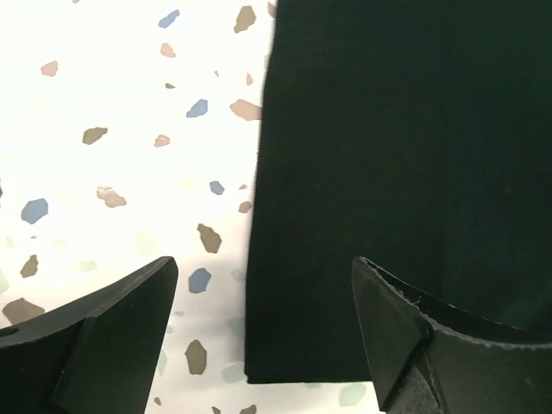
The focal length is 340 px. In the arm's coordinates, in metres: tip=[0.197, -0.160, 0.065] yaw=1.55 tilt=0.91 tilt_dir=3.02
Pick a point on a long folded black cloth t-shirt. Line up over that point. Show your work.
Long folded black cloth t-shirt: at (414, 172)
Spot straight below the gripper: (254, 255)
Offset right in the image ≈ 0.105 m
Offset up in the image ≈ 0.054 m
Image right, in the arm's axes = (cos(yaw), sin(yaw)) = (cos(1.55), sin(1.55)) = (0.021, 1.000)
Image up, in the arm's axes = (-sin(yaw), cos(yaw)) = (-1.000, 0.021)
Move = offset right × image right + offset up × image up = 0.105 × (0.021, 1.000) + 0.054 × (-1.000, 0.021) = (-0.052, 0.106) m
New position = tip + move = (0.197, -0.160) + (-0.052, 0.106) = (0.145, -0.054) m
Length of the move = √((-0.052)² + 0.106²) = 0.118 m
Already lined up (within 0.02 m)? 0.118 ≥ 0.02, so no
